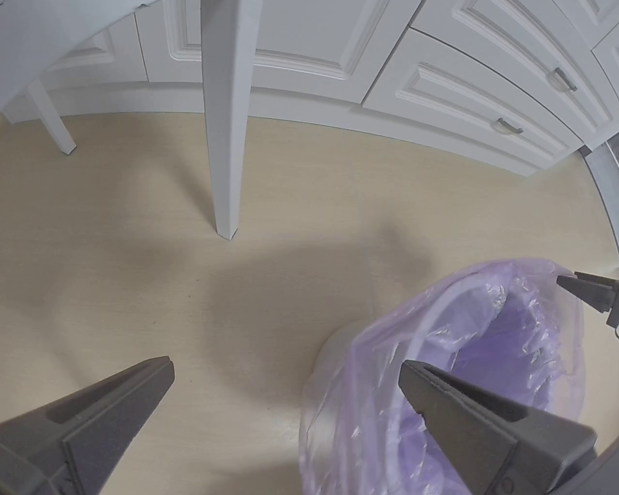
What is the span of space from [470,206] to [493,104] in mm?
257

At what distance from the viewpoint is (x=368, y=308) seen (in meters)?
0.420

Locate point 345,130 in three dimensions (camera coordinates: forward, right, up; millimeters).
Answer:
(539, 86, 266)

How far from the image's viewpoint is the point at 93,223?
0.321m

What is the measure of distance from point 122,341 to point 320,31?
544mm

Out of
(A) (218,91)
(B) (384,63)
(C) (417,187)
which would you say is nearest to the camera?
(A) (218,91)

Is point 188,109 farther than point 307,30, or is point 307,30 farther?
point 188,109

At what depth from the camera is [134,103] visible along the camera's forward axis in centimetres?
37.8

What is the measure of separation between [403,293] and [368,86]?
38.9cm

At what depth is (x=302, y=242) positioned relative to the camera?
0.421m

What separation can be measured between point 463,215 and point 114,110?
2.700ft

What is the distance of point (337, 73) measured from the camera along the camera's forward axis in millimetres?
383

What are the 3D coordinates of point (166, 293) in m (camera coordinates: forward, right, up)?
(0.331, -0.208, -0.069)

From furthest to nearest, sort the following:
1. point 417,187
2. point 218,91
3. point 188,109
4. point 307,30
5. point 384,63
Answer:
point 417,187 → point 188,109 → point 384,63 → point 307,30 → point 218,91

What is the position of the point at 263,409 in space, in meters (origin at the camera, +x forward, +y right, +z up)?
(0.321, -0.062, -0.234)

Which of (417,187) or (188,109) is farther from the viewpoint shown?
(417,187)

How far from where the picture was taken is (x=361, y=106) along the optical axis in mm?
469

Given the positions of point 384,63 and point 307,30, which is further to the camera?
point 384,63

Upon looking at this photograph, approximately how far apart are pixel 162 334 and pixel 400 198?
508 mm

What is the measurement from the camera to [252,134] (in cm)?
46.3

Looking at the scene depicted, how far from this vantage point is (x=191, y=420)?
286 millimetres

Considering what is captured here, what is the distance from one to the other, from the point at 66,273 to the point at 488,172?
105.0 centimetres

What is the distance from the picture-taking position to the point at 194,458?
268 millimetres
